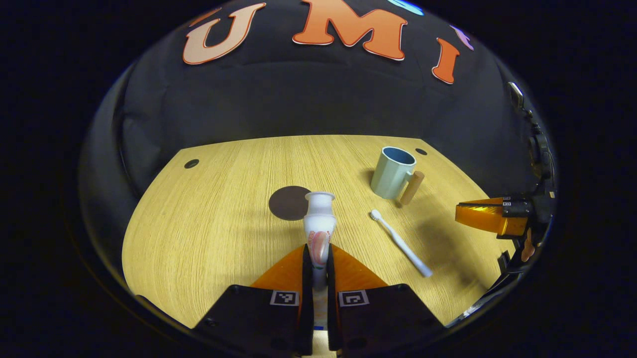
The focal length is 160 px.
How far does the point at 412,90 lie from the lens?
0.34 metres

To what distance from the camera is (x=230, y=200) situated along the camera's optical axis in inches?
9.18

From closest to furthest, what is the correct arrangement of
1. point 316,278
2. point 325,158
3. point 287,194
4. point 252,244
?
point 316,278
point 252,244
point 287,194
point 325,158

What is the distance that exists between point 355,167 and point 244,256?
0.27 meters

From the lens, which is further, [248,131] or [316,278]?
[248,131]

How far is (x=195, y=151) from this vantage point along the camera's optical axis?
36.3cm

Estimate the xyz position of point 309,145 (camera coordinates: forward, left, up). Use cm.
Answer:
(38.6, 2.2, 11.1)

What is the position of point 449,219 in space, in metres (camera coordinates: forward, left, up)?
(0.215, -0.243, -0.073)

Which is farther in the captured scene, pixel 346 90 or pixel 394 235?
pixel 346 90

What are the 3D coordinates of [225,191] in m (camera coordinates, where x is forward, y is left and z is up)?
(0.249, 0.166, -0.013)

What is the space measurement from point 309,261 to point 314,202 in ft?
0.20

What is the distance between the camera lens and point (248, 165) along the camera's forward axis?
12.18 inches

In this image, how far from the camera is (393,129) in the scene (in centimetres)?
44.7

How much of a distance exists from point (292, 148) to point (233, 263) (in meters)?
0.31

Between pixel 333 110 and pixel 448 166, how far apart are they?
384 mm

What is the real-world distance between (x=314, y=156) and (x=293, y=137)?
0.411 ft

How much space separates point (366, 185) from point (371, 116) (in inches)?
10.64

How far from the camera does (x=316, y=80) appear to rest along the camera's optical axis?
1.047 ft

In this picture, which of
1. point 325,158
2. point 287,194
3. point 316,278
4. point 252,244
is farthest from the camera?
point 325,158

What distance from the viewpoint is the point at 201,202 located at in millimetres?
223

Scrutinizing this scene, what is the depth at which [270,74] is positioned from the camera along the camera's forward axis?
10.99 inches

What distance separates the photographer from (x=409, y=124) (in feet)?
1.43

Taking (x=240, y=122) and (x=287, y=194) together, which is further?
(x=240, y=122)
